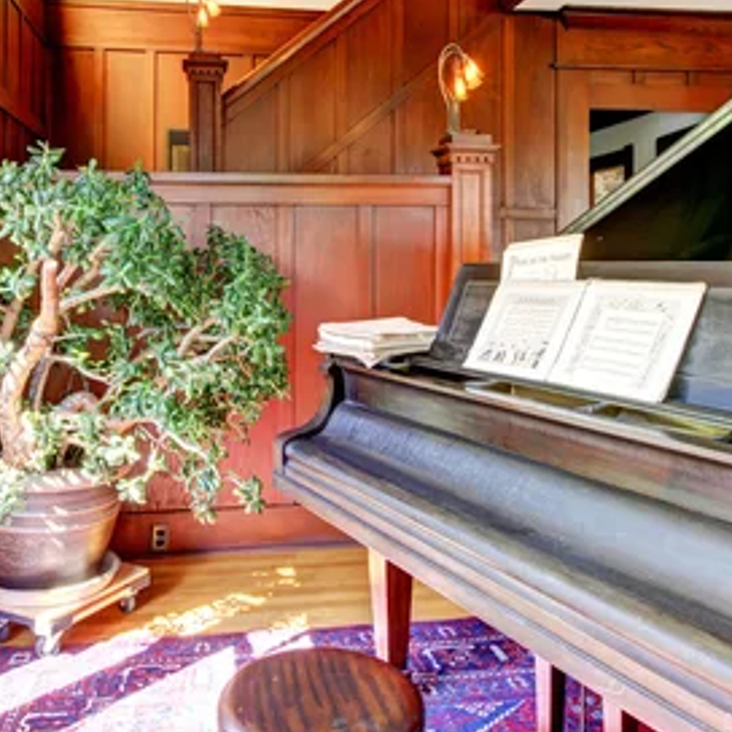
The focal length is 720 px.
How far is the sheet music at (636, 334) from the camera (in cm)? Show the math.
Opposite edges: (548, 381), (705, 285)
True size ≈ 33.5 cm
Size in pixels = √((705 - 548)² + (381 - 285)²) = 184 px
Distance = focal length · true size / size in pixels = 720 · 33.5 / 184 = 131.1 cm
